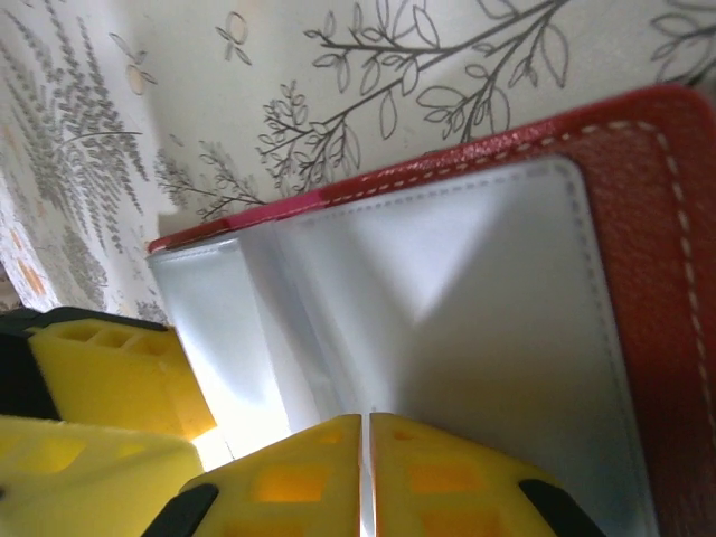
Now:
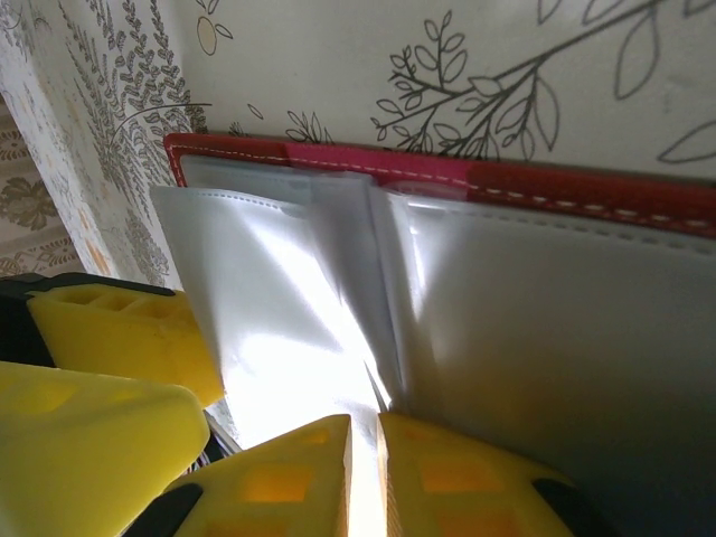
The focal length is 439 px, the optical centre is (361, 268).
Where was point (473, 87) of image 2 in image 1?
[313, 129]
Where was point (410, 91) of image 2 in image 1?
[277, 129]
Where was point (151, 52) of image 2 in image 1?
[88, 87]
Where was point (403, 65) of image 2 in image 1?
[271, 112]
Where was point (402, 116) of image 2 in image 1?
[275, 147]
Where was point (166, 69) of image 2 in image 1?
[101, 103]
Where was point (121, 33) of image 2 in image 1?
[59, 69]
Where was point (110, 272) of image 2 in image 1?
[45, 291]
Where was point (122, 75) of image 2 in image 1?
[60, 105]
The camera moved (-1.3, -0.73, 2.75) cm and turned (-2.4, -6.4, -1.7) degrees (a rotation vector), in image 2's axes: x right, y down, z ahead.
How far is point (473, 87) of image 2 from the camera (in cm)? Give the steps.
In image 1: (313, 129)
Lens distortion: small
Without the rotation = (313, 129) rotated by (2.4, 6.4, 1.7) degrees = (366, 109)
Parallax in x = 366 - 473 = -107 px
Pixels from centre = 366 - 361 = 5 px
Depth = (focal length * move right - pixels from centre * move ahead) / parallax = (439 * (-1.3) - 5 * 2.75) / (-107) = (-570.7 - 13.75) / (-107) = -584.45 / (-107) = 5.5 cm
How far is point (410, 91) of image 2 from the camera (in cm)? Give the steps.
In image 1: (277, 129)
Lens distortion: small
Without the rotation = (277, 129) rotated by (2.4, 6.4, 1.7) degrees = (331, 109)
Parallax in x = 331 - 410 = -79 px
Pixels from centre = 331 - 361 = -30 px
Depth = (focal length * move right - pixels from centre * move ahead) / parallax = (439 * (-1.3) - (-30) * 2.75) / (-79) = (-570.7 - (-82.5)) / (-79) = -488.2 / (-79) = 6.2 cm
